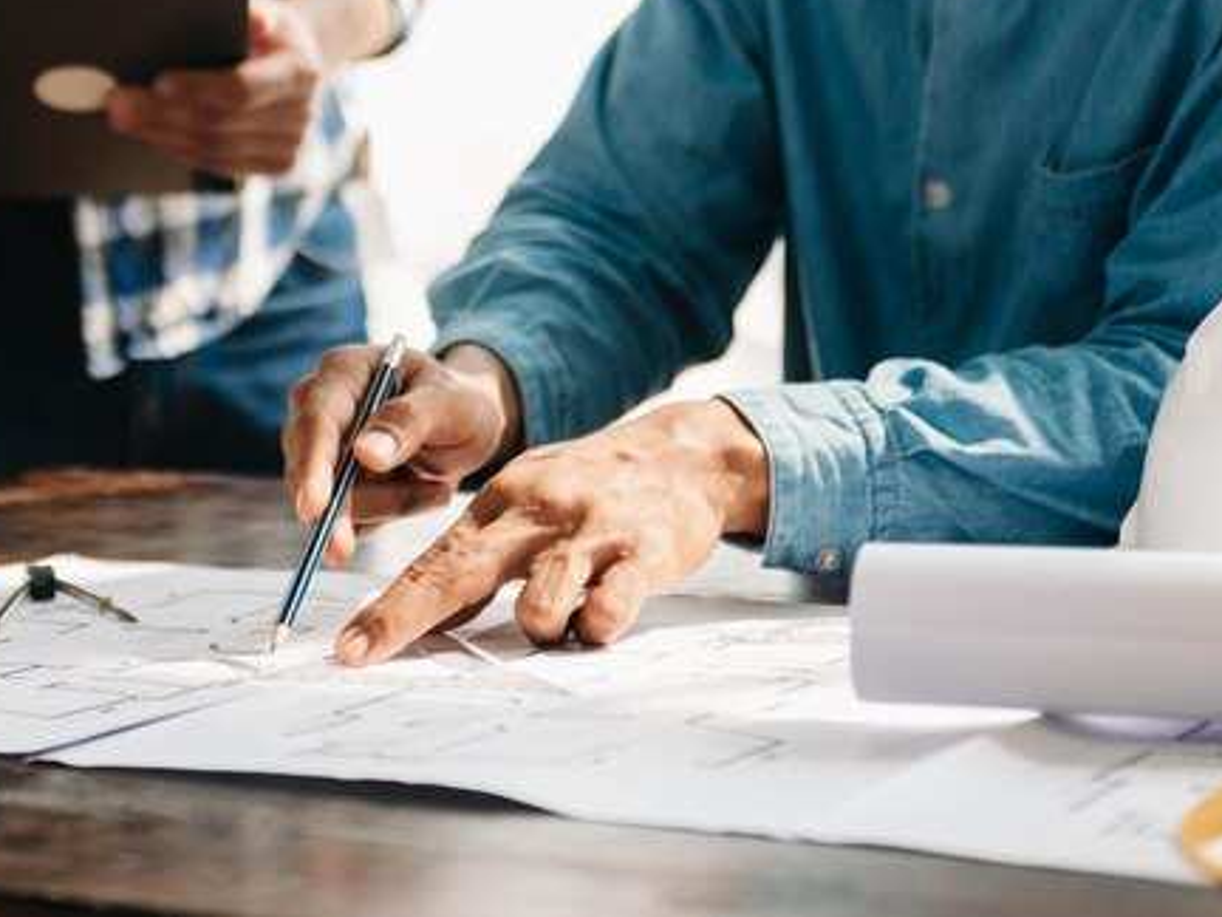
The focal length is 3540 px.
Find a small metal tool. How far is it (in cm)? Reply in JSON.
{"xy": [52, 590], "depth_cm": 189.7}
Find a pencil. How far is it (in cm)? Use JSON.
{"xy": [335, 496], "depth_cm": 189.6}
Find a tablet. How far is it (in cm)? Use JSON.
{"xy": [60, 63], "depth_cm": 237.2}
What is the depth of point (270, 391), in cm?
263.8
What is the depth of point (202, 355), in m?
2.633
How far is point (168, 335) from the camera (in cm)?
259.3
